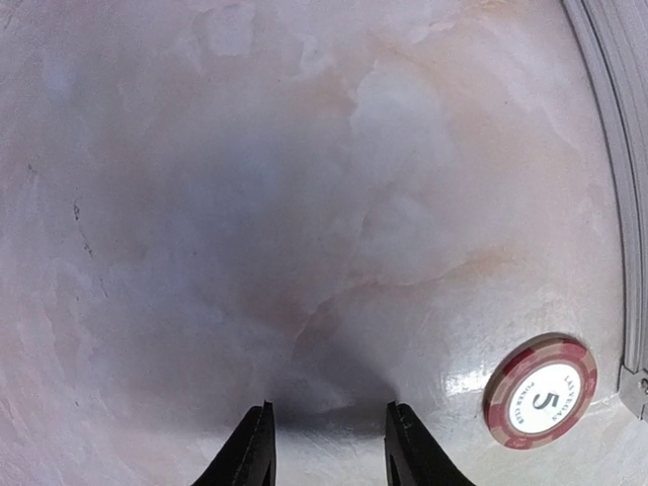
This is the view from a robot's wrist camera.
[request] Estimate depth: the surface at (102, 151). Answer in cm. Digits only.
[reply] 8.9
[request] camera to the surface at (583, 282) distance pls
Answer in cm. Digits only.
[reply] 8.4
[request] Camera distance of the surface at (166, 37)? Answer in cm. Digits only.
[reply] 8.2
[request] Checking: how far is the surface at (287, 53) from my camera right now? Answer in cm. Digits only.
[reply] 8.1
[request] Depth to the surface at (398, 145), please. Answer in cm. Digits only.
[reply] 8.3
